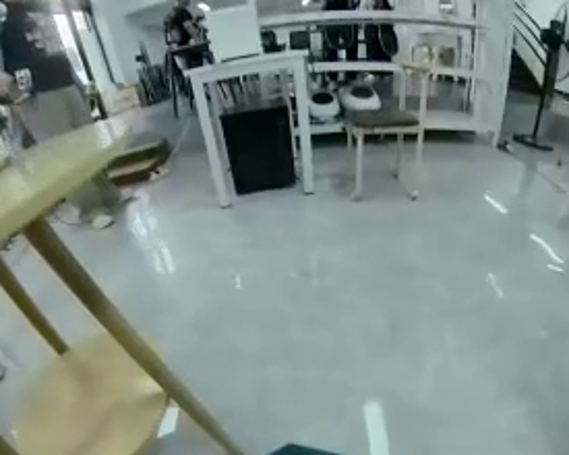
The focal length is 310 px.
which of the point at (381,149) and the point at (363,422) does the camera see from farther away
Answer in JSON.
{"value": "point at (381,149)"}
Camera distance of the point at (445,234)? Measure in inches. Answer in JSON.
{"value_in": 56.2}
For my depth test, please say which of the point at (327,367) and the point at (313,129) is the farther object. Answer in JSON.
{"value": "point at (313,129)"}
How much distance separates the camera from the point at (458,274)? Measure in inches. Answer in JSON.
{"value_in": 46.2}
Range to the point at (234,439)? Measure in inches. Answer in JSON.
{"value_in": 25.8}
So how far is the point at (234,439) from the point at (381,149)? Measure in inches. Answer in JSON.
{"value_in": 96.4}
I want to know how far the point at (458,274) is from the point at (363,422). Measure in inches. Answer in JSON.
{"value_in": 30.3}
